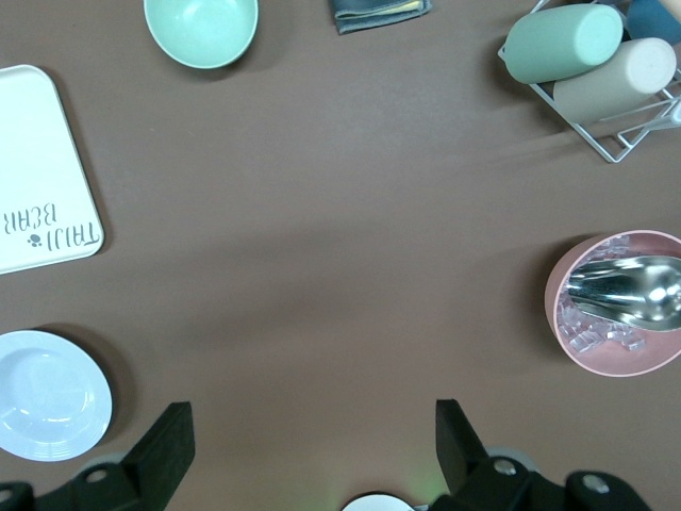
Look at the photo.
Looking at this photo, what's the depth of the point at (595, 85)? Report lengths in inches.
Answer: 17.3
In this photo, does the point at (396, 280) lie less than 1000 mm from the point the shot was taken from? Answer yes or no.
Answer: Yes.
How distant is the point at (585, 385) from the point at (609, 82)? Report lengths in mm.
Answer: 455
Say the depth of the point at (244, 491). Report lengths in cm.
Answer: 69.3
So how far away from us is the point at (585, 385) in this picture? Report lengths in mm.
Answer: 643
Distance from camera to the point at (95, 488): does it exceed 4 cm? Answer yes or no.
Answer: Yes.
